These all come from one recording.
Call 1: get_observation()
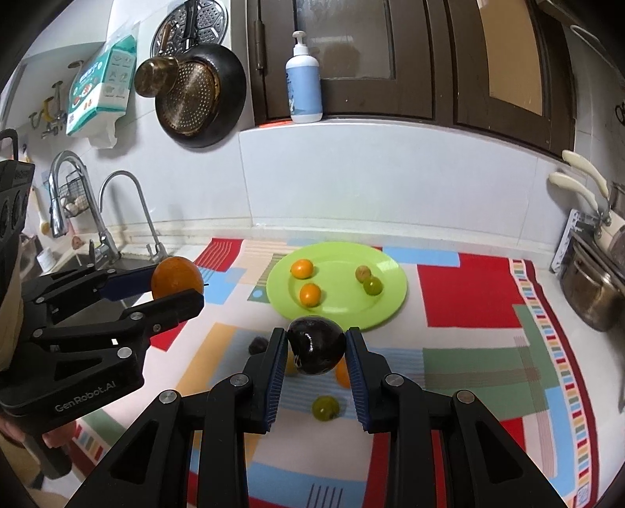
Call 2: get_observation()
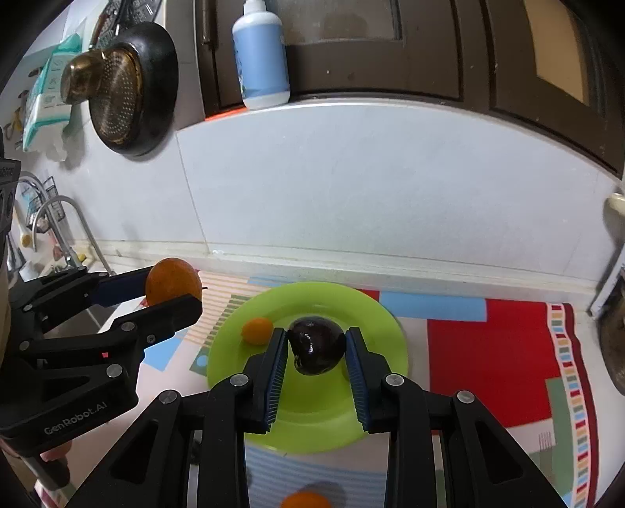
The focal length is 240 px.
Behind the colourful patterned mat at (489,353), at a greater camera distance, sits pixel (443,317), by 5.5 centimetres.
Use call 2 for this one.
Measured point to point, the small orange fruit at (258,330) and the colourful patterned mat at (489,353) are 28.3 centimetres apart.
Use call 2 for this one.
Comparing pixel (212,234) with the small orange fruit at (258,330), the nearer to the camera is the small orange fruit at (258,330).
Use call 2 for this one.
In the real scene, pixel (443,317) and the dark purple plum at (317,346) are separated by 24.0 centimetres, point to point.
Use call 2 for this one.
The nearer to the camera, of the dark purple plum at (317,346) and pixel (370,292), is the dark purple plum at (317,346).
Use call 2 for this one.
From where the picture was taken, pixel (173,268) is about 12.5 centimetres away.
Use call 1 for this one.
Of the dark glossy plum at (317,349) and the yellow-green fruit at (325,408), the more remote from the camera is the yellow-green fruit.
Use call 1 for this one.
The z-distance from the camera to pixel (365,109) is 40.0 centimetres.
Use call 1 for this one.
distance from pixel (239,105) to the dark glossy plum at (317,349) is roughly 43.0 centimetres
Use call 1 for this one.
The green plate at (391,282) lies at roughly 36.4 centimetres from the camera.
